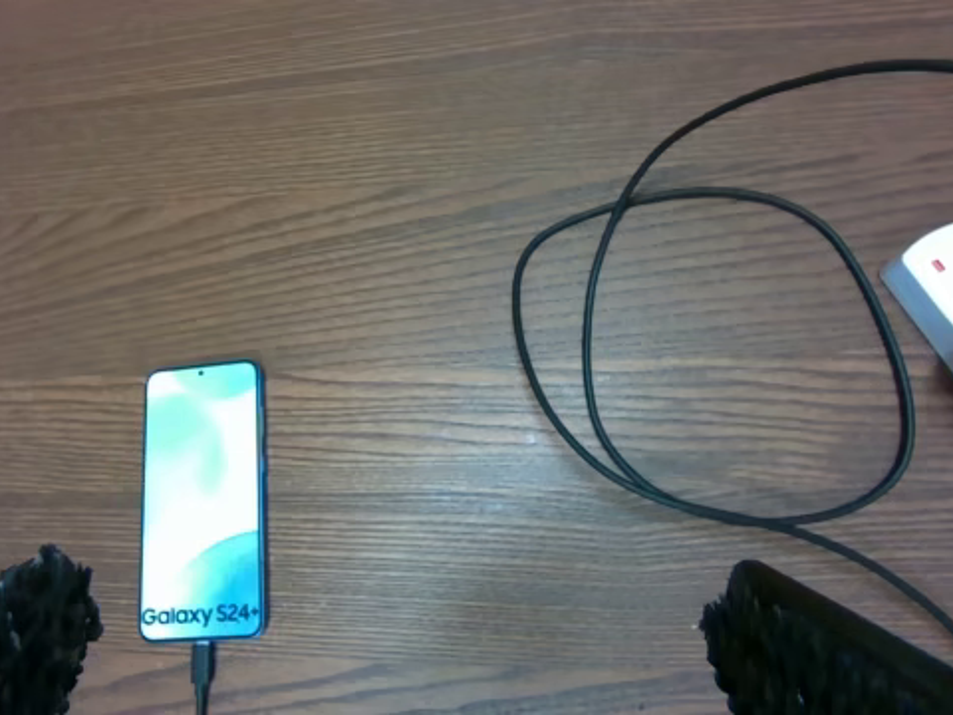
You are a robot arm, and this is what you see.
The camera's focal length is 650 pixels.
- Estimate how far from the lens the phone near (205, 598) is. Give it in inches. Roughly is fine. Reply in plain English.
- The phone near (205, 598) has a depth from the camera of 14 inches.
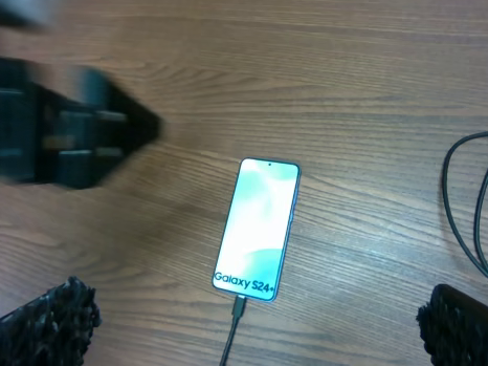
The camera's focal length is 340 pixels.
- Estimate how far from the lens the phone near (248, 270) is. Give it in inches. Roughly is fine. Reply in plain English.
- The phone near (248, 270) has a depth from the camera of 15 inches.
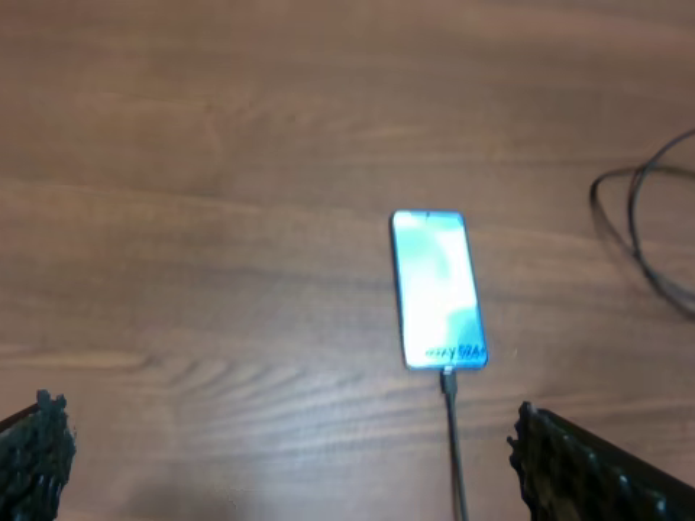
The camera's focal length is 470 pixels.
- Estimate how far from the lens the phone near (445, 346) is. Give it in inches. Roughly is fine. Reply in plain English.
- The phone near (445, 346) has a depth from the camera of 17 inches.
